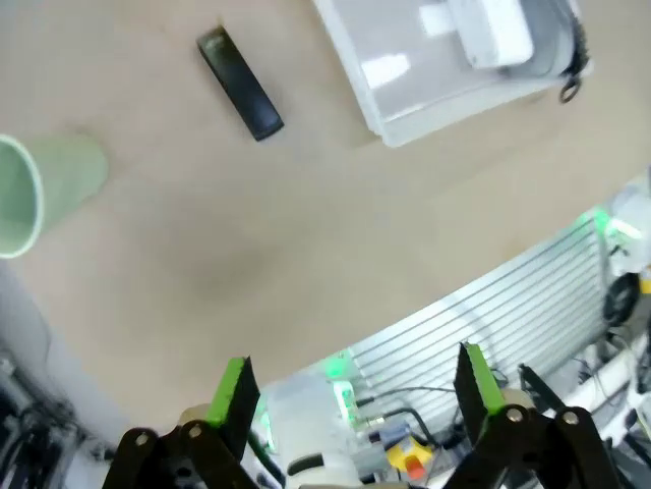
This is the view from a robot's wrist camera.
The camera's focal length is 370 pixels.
**Question:** Estimate the distance between the camera and the point at (264, 102). (in m)
**Answer:** 0.302 m.

**Question:** Let me check the distance from the point at (264, 102) to the point at (279, 247). (in m)
**Answer:** 0.162 m.

**Question:** the cup at (42, 193) vs the point at (627, 347), which is further away
**Answer:** The point at (627, 347).

**Question:** depth of the point at (279, 247)
(in m)
**Answer:** 0.405 m.

**Question:** Less than 0.28 m from the camera: is that where the point at (374, 282) is? Write 1 for yes and 0 for no.
**Answer:** 0

**Question:** The point at (416, 205) or the point at (489, 419): which one is nearer the camera?
**Answer:** The point at (489, 419).

